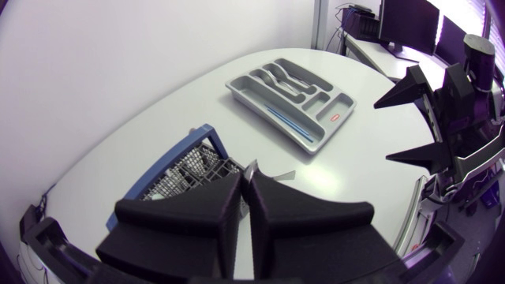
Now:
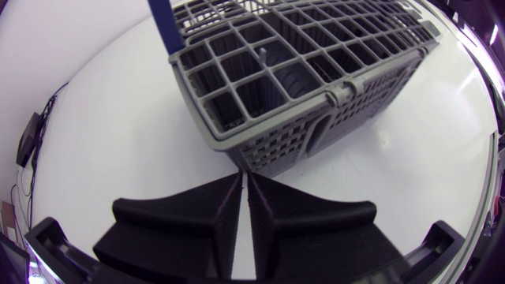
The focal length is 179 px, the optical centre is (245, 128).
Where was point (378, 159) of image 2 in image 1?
[246, 258]
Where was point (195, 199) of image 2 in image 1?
on the gripper
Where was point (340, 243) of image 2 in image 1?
on the gripper
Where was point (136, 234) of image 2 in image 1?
on the gripper
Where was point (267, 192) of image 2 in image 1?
on the gripper
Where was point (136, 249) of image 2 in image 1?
on the gripper
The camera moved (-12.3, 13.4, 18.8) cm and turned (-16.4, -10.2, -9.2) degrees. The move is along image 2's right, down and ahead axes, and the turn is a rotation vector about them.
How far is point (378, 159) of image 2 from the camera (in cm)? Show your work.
In image 1: (246, 258)
Lens distortion: too large to triangulate
Depth ≈ 15.7 cm
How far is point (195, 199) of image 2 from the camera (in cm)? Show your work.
In image 1: it moves with the camera, so can't triangulate
Depth ≈ 5.7 cm
